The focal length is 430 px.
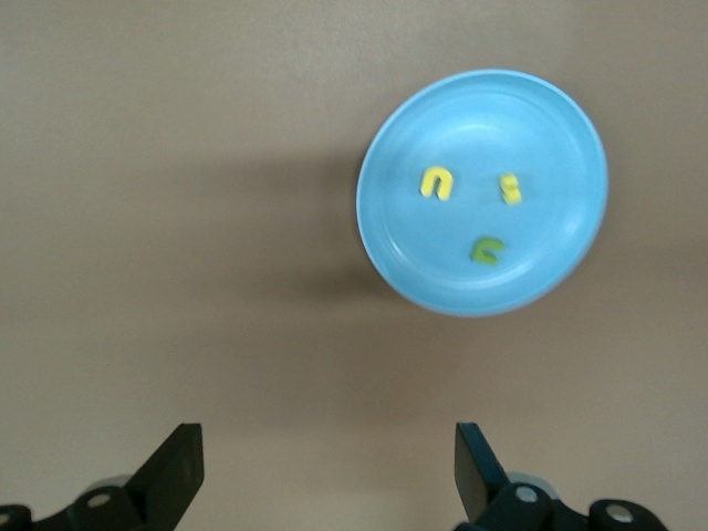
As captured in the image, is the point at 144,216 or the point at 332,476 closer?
the point at 144,216

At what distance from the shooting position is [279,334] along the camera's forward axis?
406mm

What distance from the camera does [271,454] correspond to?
1.509 feet

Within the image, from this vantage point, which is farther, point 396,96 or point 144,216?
point 144,216

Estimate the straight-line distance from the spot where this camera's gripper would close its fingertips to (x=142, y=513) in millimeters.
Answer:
72

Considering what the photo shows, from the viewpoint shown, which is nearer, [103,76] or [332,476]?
[103,76]

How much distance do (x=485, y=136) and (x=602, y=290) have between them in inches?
7.27

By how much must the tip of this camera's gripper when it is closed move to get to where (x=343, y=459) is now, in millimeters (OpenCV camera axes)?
(-5, 143, 299)

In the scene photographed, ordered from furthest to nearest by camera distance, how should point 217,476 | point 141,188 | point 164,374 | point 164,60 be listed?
1. point 217,476
2. point 164,374
3. point 141,188
4. point 164,60

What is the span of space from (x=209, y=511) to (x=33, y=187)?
15.07 inches

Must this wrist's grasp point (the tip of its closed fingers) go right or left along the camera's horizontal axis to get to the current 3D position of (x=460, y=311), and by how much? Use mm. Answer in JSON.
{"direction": "right", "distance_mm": 101}

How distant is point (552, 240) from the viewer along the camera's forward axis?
364 millimetres

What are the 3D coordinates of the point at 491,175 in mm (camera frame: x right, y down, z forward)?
(109, -77, 349)

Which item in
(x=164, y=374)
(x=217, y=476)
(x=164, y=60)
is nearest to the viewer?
(x=164, y=60)

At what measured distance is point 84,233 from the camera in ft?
1.211

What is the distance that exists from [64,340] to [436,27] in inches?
16.89

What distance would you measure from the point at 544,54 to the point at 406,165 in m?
0.131

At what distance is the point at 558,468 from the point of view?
18.36 inches

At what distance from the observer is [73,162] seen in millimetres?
347

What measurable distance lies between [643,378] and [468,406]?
17.7cm

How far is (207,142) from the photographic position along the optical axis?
34.2 centimetres

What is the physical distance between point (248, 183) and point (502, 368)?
0.296m

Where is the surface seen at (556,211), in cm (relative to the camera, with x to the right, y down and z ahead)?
(16.7, -4.9, 35.7)

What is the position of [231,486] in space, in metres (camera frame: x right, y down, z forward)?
(-0.140, 0.241, 0.475)

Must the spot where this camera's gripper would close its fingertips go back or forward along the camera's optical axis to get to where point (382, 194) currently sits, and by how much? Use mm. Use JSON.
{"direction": "forward", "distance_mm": 181}

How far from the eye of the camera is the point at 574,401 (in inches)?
17.19

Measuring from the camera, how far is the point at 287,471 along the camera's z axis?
0.470m
